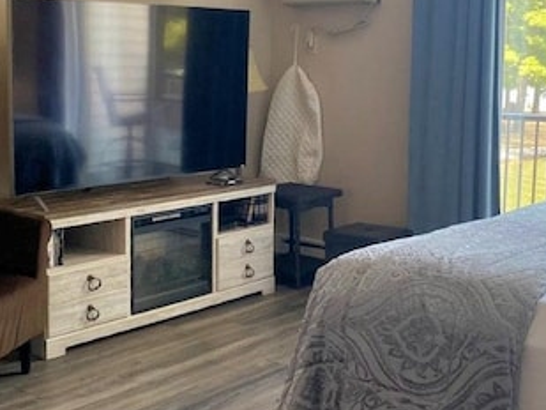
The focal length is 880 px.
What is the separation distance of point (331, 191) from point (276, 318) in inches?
37.6

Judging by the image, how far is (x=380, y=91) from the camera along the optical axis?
16.6 feet

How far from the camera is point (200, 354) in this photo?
3.90 meters

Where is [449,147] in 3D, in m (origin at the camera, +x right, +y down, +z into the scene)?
(0.95, -0.31, 4.70)

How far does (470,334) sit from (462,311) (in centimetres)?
6

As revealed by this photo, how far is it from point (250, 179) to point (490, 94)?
56.7 inches

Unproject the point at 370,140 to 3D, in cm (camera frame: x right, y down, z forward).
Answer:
(57, -38, 514)

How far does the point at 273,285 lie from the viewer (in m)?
4.93

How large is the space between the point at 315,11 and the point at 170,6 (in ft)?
4.05

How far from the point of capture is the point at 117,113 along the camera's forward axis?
4.16m

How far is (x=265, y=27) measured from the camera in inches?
214

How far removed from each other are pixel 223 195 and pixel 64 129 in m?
0.95

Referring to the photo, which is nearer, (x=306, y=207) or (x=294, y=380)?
(x=294, y=380)

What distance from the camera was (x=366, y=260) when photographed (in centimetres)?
246

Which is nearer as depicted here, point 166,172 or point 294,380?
point 294,380

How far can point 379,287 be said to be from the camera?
2.37 metres

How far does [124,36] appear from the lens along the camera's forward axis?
13.5 ft

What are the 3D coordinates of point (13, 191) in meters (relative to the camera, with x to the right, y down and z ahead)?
(-1.11, -0.06, 3.75)

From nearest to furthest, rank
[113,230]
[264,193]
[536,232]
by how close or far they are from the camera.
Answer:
[536,232] → [113,230] → [264,193]

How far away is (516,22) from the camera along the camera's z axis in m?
4.67

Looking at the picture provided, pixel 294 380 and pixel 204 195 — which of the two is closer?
pixel 294 380

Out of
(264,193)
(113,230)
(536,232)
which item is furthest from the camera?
(264,193)

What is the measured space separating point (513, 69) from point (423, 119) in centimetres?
55
